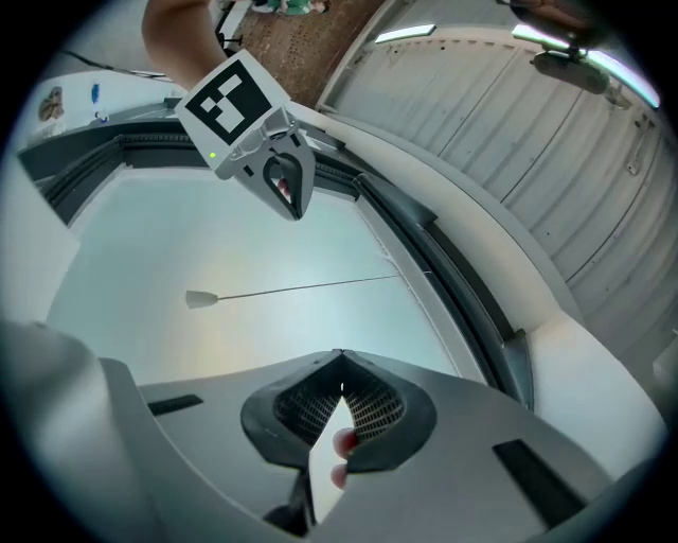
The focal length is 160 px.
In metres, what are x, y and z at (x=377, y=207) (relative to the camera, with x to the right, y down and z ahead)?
(0.107, -0.188, 0.446)

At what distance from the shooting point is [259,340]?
0.163m

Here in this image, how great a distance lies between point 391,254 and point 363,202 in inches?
8.44

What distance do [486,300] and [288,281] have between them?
39.72 inches

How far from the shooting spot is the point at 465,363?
0.277 metres

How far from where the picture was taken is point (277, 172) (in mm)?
387

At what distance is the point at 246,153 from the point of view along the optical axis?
0.427 feet

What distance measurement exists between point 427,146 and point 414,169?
0.511 metres

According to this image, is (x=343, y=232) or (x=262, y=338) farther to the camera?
(x=343, y=232)

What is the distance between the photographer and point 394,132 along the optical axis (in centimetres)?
145.9

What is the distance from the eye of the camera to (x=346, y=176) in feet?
1.646

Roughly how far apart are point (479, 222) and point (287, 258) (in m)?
1.069

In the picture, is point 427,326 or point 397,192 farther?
point 397,192

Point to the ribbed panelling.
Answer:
(551, 139)

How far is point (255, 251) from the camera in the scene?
0.236 metres

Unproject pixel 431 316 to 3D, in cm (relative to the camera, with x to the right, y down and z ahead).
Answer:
(22.1, 11.0, 35.4)

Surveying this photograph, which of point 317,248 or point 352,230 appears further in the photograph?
point 352,230

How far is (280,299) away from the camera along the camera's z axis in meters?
0.211
